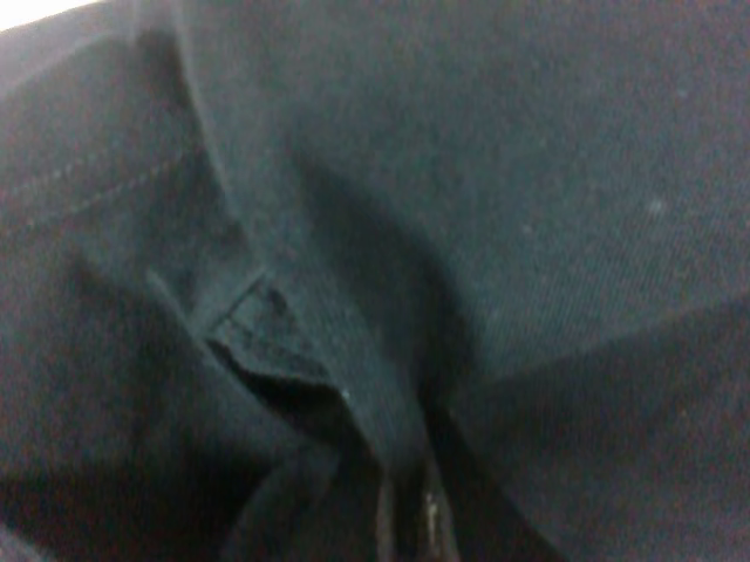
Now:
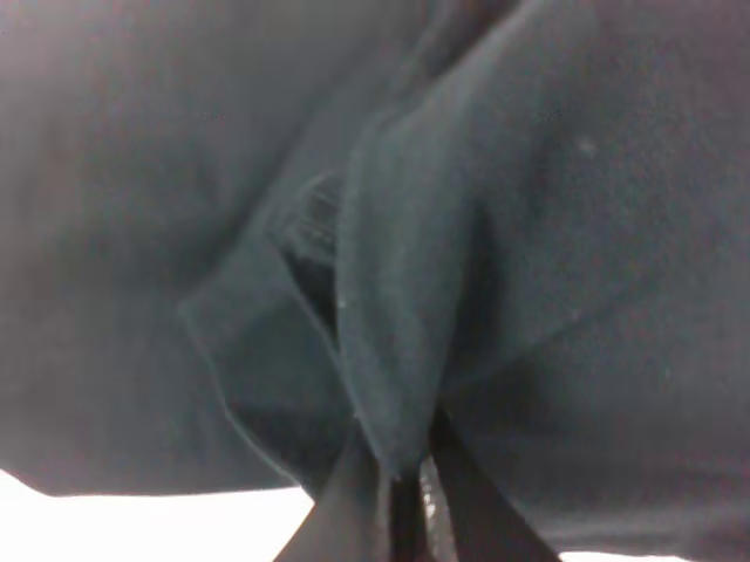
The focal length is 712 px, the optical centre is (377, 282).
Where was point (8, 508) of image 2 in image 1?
out of view
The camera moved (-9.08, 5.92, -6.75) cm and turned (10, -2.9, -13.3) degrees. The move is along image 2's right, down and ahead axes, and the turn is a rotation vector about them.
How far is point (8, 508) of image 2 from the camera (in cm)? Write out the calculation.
In image 1: out of view, so can't triangulate
Depth by eye ≈ 28.9 cm
